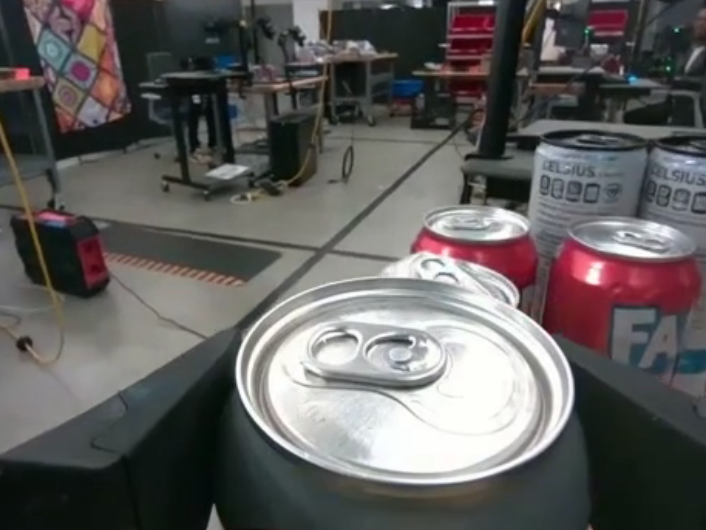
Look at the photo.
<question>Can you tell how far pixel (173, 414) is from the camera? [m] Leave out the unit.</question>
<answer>0.07</answer>
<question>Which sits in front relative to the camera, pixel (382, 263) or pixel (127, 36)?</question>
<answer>pixel (382, 263)</answer>
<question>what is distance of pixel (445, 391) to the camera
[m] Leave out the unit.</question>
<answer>0.08</answer>
